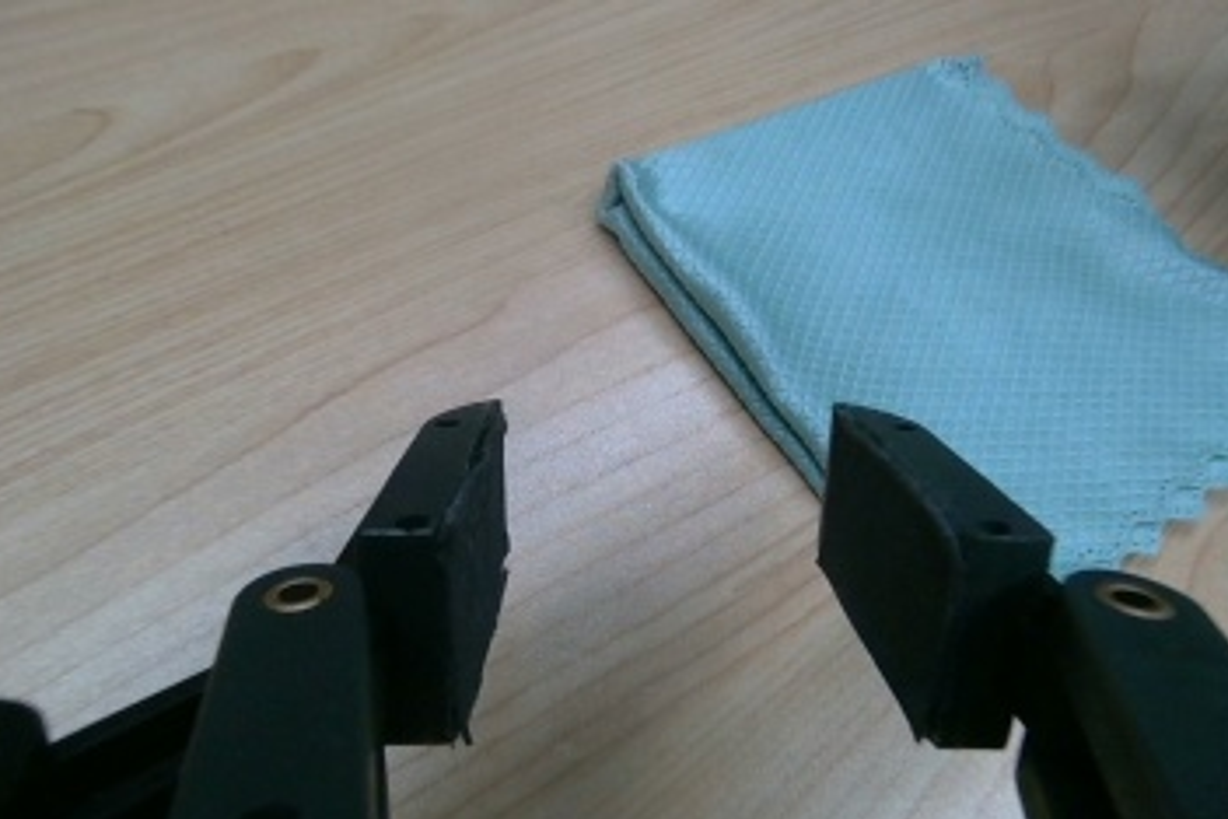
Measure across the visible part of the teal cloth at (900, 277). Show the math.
True span ≈ 13.0 cm
Opposite edges: (714, 135), (1201, 506)
Apparent span = sqrt((1201 - 714)^2 + (506 - 135)^2) = 612 px
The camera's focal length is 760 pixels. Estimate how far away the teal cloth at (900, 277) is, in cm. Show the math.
Distance = focal length * true span / apparent span = 760 * 13.0 / 612 = 16.1 cm
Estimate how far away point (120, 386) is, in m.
0.137
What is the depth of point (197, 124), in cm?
17.4
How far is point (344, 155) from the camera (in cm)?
17.4
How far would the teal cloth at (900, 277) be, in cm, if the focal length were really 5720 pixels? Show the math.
Distance = focal length * true span / apparent span = 5720 * 13.0 / 612 = 121.5 cm
